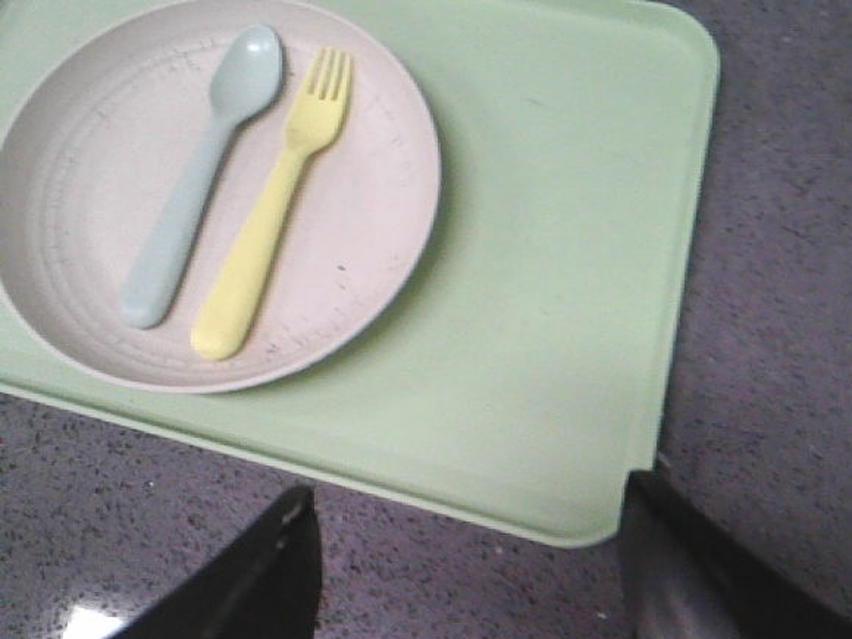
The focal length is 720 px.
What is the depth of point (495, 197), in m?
0.342
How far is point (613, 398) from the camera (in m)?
0.306
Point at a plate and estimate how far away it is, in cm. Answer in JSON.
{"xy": [99, 143], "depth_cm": 35.3}
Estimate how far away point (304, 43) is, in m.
0.367
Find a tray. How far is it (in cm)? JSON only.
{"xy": [497, 400], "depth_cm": 30.7}
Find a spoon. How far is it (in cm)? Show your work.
Location: (246, 80)
Endpoints: (126, 321), (273, 29)
Apparent span = sqrt((273 - 126)**2 + (321 - 29)**2) = 327 px
True span ~ 16.1 cm
Distance from the camera = focal length * true span / apparent span = 720 * 16.1 / 327 = 35.4 cm
